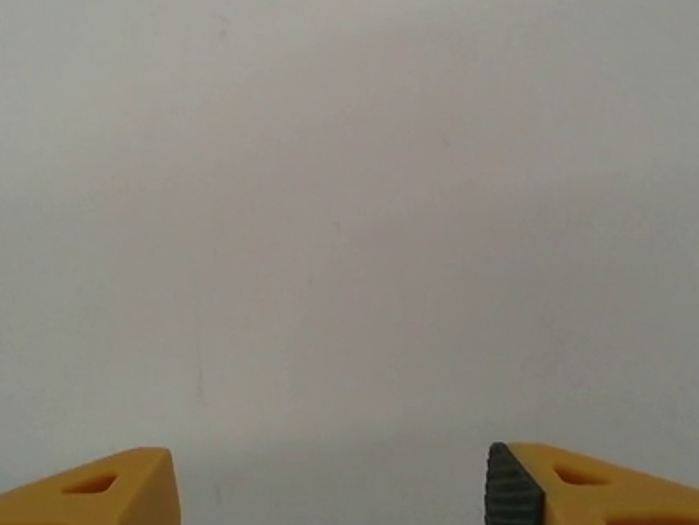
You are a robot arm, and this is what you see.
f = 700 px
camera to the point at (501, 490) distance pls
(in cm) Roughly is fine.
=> 9 cm.
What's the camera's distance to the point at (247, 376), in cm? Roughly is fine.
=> 21 cm.
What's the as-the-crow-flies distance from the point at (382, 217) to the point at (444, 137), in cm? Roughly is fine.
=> 3 cm.
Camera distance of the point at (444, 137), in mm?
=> 214 mm.
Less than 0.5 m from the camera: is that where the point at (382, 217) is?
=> Yes.
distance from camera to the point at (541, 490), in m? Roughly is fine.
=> 0.08 m.
